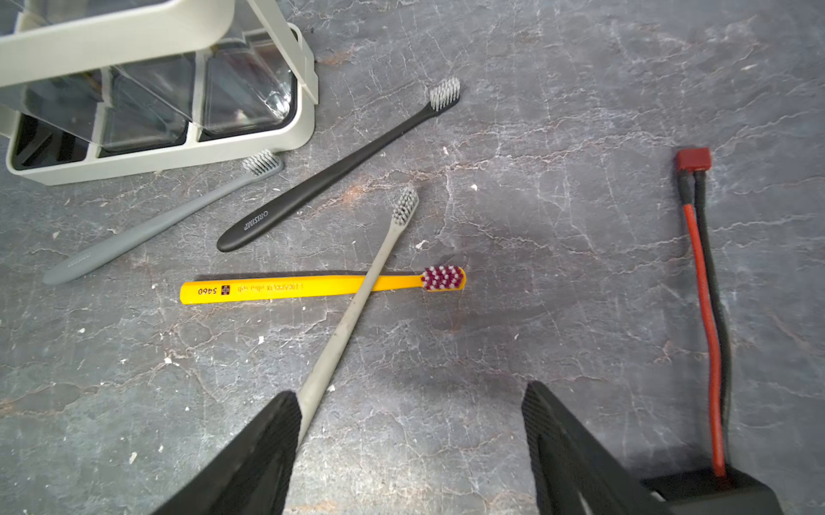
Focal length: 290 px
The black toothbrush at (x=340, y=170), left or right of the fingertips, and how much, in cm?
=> 4.5 cm to the left or so.
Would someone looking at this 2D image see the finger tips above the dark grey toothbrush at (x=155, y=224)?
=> No.
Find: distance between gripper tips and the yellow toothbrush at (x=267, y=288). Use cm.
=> I estimate 12.2 cm.
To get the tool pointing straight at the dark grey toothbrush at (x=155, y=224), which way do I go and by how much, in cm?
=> It needs 17.5 cm to the left and 1.3 cm up.
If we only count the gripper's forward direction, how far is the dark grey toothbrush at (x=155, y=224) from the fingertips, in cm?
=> The dark grey toothbrush at (x=155, y=224) is 12.2 cm ahead.
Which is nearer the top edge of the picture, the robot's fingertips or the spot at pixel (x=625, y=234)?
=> The spot at pixel (x=625, y=234) is nearer the top of the picture than the robot's fingertips.
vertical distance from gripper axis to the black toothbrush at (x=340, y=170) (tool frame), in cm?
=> Roughly 4.6 cm up.
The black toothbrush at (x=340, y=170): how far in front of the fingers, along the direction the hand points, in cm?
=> Around 13.0 cm to go.
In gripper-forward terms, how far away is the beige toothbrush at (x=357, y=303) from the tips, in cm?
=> The beige toothbrush at (x=357, y=303) is 7.5 cm ahead.
